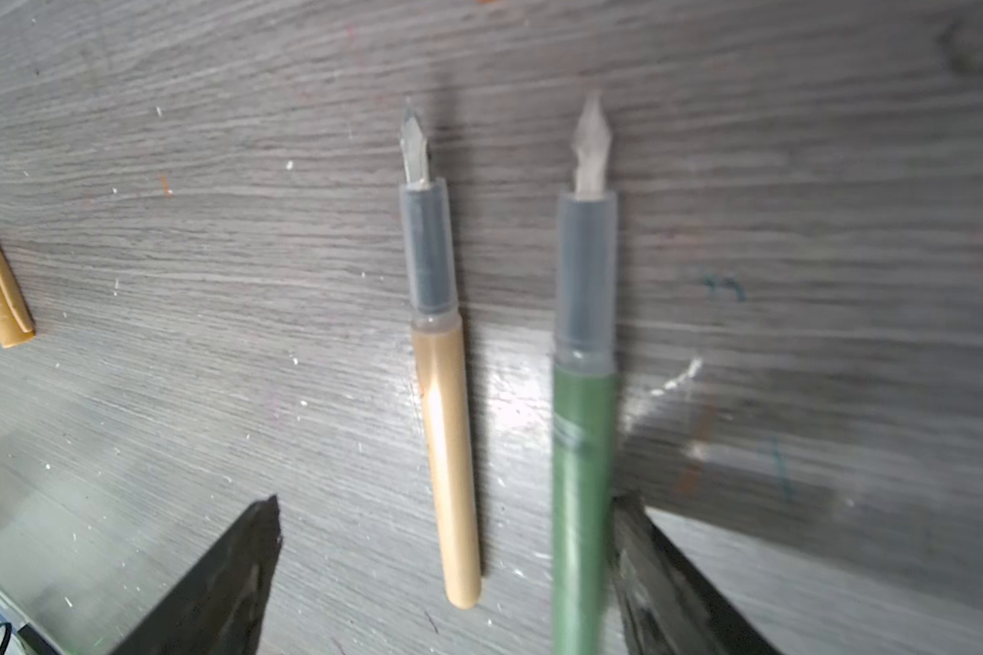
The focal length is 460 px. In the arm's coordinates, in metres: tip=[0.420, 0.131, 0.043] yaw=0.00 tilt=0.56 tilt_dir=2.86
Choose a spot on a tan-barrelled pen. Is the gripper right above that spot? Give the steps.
Tan-barrelled pen: pixel (425, 208)
Spot straight below the gripper: (493, 446)
Error right in the image ≈ -0.012 m
Error up in the image ≈ 0.058 m
Image right, in the arm's axes = (cos(yaw), sin(yaw)) = (cos(0.00), sin(0.00)) = (1.000, 0.000)
Image up, in the arm's axes = (-sin(yaw), cos(yaw)) = (0.000, 1.000)
Move = error right × image right + error up × image up = -0.012 × (1.000, 0.000) + 0.058 × (0.000, 1.000) = (-0.012, 0.058) m
Target = tip + move = (0.420, 0.131) + (-0.012, 0.058) = (0.408, 0.189) m
Distance to move = √((-0.012)² + 0.058²) = 0.059 m
Lined up (within 0.02 m)? 0.059 ≥ 0.02, so no
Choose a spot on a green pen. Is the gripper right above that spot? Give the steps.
Green pen: pixel (589, 208)
Spot straight below the gripper: (493, 446)
Error right in the image ≈ 0.019 m
Error up in the image ≈ 0.060 m
Image right, in the arm's axes = (cos(yaw), sin(yaw)) = (cos(0.00), sin(0.00)) = (1.000, 0.000)
Image up, in the arm's axes = (-sin(yaw), cos(yaw)) = (0.000, 1.000)
Move = error right × image right + error up × image up = 0.019 × (1.000, 0.000) + 0.060 × (0.000, 1.000) = (0.019, 0.060) m
Target = tip + move = (0.420, 0.131) + (0.019, 0.060) = (0.439, 0.191) m
Distance to move = √(0.019² + 0.060²) = 0.063 m
Lined up (within 0.02 m)? 0.063 ≥ 0.02, so no
